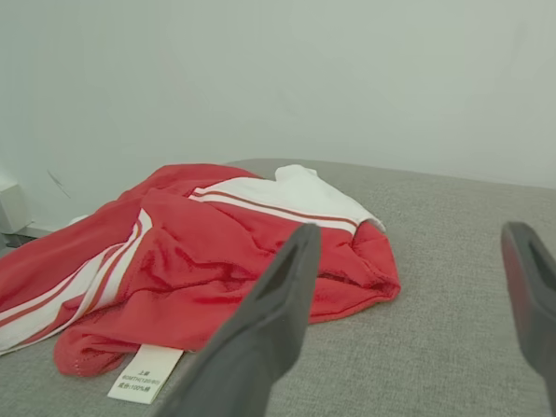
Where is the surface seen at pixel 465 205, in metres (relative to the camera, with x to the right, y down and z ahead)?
(0.164, -0.003, 0.375)

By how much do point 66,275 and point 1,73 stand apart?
0.650 meters

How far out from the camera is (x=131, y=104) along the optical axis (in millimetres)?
786

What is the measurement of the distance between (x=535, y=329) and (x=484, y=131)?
546 mm

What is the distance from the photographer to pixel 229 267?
1.037 feet

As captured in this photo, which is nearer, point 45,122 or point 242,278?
point 242,278

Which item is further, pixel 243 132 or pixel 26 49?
pixel 26 49

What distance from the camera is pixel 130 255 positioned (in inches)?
12.68

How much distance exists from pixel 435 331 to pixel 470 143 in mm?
396

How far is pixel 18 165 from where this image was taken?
3.141 feet

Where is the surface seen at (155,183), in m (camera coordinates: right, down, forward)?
(-0.104, -0.022, 0.449)

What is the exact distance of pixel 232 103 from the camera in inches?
27.79

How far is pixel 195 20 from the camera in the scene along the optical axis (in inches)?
26.60

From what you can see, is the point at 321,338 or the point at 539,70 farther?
the point at 539,70

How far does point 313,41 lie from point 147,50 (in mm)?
257

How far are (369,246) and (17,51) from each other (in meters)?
0.757

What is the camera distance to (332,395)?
228 millimetres

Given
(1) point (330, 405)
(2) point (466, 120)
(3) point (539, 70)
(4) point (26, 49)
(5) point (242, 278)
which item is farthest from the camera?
(4) point (26, 49)

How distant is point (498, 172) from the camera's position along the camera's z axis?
56.6cm

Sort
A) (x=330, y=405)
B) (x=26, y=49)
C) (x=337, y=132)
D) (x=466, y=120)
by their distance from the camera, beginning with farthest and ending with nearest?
(x=26, y=49)
(x=337, y=132)
(x=466, y=120)
(x=330, y=405)

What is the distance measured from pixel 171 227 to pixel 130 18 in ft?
1.603

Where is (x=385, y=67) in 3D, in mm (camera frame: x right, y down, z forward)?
(139, -185, 581)

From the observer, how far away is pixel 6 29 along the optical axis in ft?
2.712
